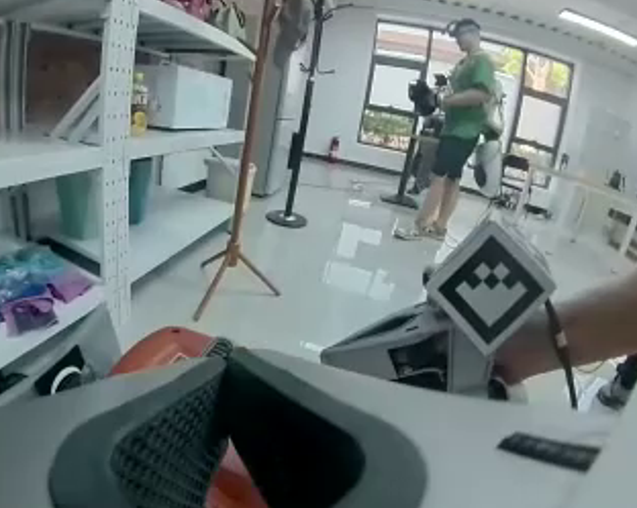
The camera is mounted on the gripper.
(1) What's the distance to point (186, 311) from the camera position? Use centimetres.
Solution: 106.9 cm
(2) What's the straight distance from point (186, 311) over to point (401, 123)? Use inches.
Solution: 195.3 in
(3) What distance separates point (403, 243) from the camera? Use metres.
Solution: 2.301 m
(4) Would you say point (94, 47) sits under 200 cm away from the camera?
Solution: Yes
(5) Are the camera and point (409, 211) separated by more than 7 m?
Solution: No
